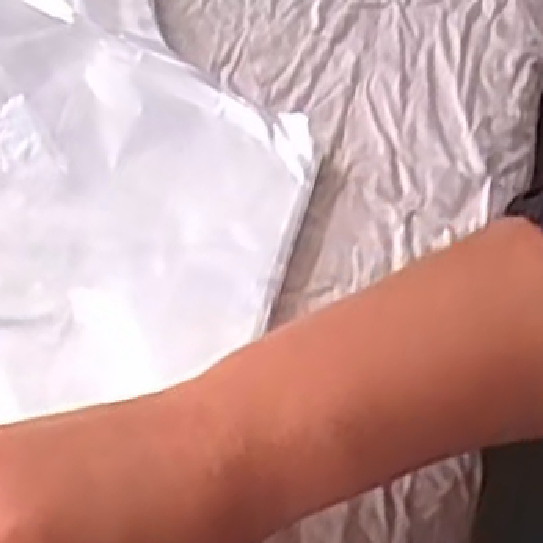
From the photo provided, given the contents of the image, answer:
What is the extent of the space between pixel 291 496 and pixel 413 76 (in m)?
0.246

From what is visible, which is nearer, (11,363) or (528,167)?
(11,363)

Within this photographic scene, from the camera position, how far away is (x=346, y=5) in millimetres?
522

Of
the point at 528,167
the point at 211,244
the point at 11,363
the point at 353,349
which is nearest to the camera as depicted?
the point at 353,349

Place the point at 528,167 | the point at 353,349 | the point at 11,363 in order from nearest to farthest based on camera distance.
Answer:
the point at 353,349 → the point at 11,363 → the point at 528,167

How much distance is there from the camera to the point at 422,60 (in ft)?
1.650

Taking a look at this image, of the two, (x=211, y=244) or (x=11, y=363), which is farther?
(x=211, y=244)

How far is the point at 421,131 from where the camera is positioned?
47.7cm

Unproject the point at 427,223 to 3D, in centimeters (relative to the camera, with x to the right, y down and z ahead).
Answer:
(6.0, -1.9, 44.8)

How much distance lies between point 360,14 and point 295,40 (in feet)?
0.113

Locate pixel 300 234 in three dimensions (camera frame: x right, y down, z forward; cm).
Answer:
(1.1, -1.4, 42.9)

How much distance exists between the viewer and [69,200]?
16.46 inches

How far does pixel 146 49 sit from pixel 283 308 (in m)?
0.129

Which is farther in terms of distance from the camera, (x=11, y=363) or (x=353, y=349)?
(x=11, y=363)

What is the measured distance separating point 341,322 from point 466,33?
241 millimetres

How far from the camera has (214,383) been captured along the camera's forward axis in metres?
0.317

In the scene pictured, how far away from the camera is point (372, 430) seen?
31.1 centimetres

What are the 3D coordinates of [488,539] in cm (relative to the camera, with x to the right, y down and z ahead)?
(9.9, 12.3, 54.8)

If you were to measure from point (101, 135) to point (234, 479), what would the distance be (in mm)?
182

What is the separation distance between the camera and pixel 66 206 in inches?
16.42

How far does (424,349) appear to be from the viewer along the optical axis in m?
0.317

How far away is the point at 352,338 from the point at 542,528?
0.257 metres

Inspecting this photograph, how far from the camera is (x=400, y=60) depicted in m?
0.502
